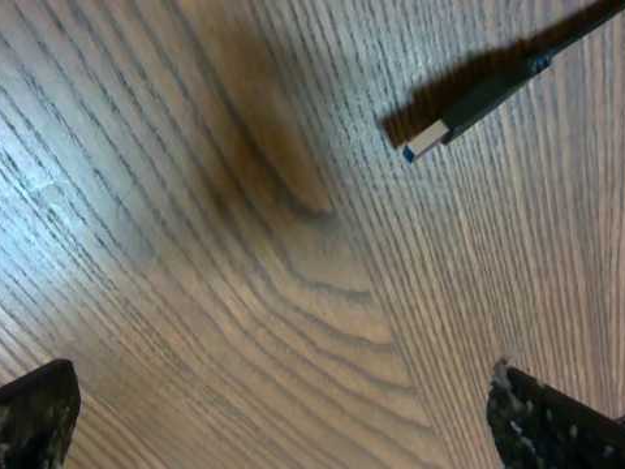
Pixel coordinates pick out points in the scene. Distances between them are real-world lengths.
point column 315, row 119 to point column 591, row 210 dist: 113 mm
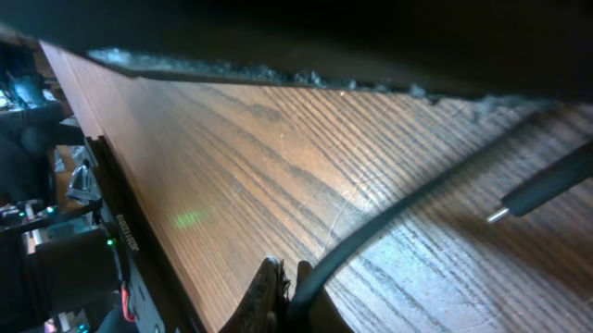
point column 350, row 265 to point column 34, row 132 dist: 1965 mm
